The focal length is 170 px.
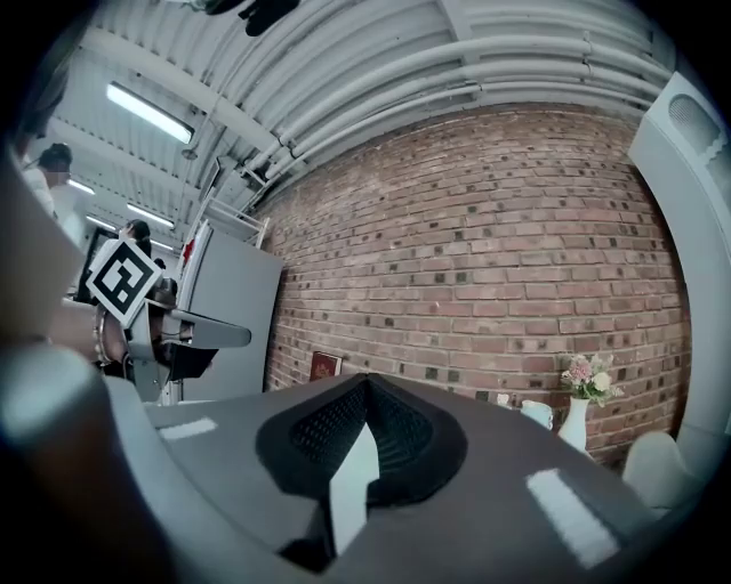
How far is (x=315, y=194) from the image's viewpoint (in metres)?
1.271

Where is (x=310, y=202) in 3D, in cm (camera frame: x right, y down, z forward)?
(-46.9, -70.5, 128.1)

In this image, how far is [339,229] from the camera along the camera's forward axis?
982 mm

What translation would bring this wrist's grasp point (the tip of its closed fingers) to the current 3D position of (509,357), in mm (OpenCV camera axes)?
(452, 163, 322)

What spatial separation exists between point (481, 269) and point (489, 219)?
0.212 m

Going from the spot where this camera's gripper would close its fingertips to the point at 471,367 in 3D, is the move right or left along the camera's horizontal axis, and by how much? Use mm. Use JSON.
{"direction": "right", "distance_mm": 344}

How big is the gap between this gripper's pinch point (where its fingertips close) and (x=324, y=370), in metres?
0.713

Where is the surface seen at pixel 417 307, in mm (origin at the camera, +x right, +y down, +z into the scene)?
(188, 70, 635)

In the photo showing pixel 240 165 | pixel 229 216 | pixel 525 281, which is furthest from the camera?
pixel 240 165

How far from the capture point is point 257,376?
0.907 metres

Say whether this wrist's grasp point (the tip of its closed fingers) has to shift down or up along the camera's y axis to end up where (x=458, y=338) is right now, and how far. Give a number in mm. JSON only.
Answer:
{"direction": "down", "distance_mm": 114}

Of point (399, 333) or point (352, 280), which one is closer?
point (399, 333)

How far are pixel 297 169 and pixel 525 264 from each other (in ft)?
7.198

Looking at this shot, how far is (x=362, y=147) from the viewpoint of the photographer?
3.719ft

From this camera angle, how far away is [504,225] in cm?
52.5

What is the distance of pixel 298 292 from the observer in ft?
3.413

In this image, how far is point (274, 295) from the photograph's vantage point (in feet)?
3.424

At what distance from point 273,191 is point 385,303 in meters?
2.286

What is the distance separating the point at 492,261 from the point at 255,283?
3.881ft

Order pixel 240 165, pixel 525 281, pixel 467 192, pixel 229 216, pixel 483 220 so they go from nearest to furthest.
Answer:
1. pixel 525 281
2. pixel 483 220
3. pixel 467 192
4. pixel 229 216
5. pixel 240 165

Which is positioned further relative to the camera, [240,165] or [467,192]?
[240,165]

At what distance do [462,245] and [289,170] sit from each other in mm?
2040

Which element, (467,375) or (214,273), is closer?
(467,375)

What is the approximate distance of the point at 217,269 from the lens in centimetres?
73.0

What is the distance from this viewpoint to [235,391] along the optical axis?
777 mm

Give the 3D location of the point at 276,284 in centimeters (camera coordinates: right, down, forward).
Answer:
(-59.9, -2.8, 106.0)

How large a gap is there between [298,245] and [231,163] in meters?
1.735
